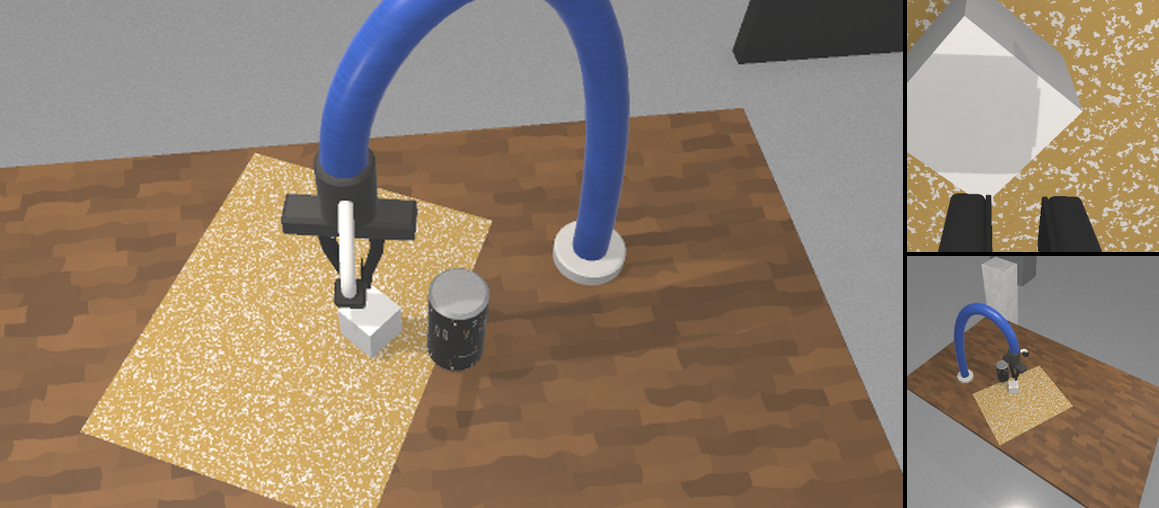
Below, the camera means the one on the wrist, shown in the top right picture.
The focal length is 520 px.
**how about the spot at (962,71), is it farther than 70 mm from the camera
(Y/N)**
Y.

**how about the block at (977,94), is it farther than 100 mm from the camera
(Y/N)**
Y.

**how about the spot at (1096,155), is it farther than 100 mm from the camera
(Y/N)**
Y.

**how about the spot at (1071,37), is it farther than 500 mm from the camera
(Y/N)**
N.

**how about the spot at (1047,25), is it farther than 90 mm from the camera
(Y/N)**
Y.

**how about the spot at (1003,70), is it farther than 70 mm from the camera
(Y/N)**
Y.

